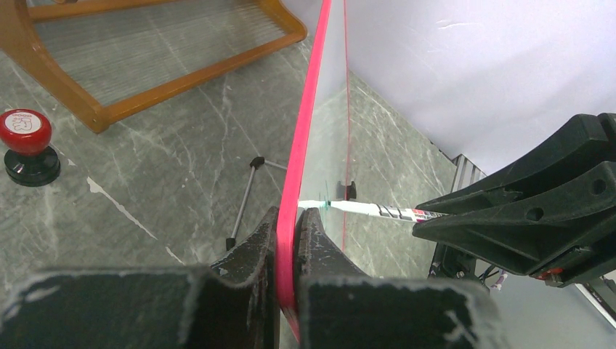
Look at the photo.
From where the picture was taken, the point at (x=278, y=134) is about 50.9 centimetres away.
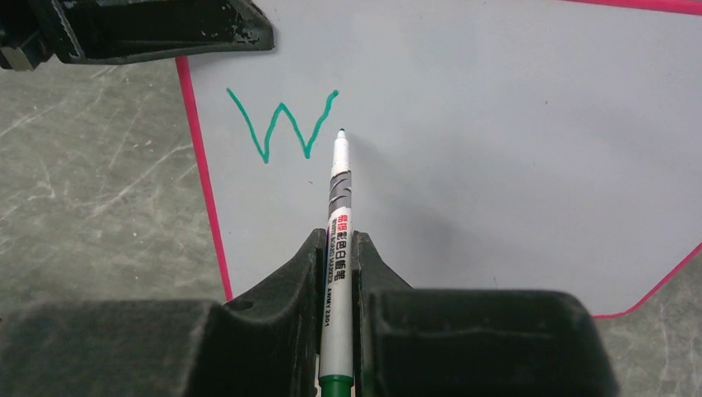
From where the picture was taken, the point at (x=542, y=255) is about 31.6 centimetres away.
